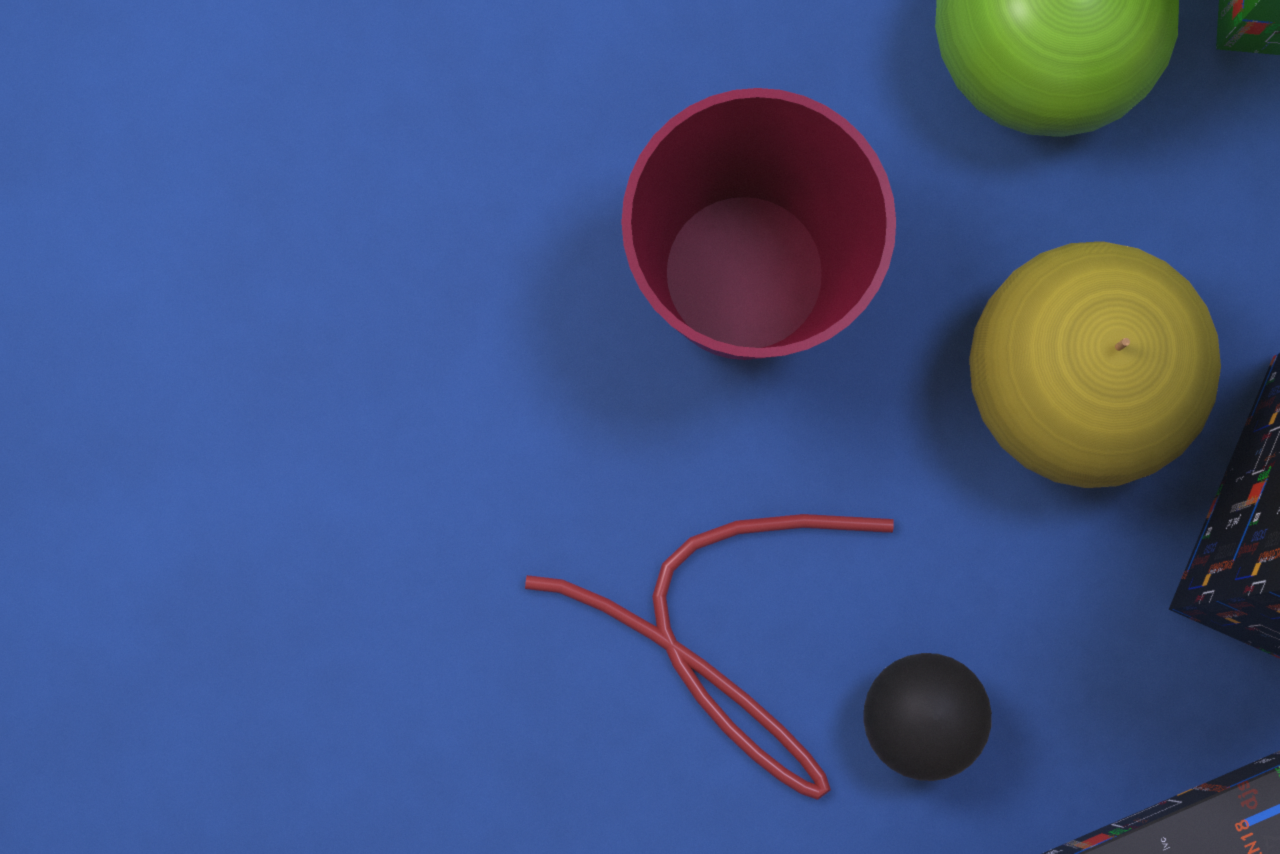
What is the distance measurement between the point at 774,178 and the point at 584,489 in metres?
0.127

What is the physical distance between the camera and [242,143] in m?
0.805

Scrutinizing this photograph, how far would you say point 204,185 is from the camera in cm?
80.3

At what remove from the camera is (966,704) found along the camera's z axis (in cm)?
74.4

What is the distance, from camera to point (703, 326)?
79.4cm

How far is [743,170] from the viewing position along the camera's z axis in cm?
77.6

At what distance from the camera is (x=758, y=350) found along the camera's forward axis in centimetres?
70.7

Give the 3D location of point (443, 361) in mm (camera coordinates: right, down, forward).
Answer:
(-69, -23, 796)

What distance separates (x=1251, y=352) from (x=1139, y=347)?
0.314 feet

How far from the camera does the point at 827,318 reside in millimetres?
744

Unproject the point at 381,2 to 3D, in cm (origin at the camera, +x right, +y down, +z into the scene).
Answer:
(-9.3, -15.2, 81.2)

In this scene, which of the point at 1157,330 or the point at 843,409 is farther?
the point at 843,409

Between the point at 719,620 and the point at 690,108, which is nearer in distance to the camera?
the point at 690,108

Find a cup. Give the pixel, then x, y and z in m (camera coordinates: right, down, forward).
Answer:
(758, 223), at (0.042, -0.072, 0.799)

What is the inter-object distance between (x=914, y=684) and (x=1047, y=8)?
0.225m

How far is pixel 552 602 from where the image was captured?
2.579 ft

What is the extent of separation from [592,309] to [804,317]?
75mm

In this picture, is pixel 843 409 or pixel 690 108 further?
pixel 843 409
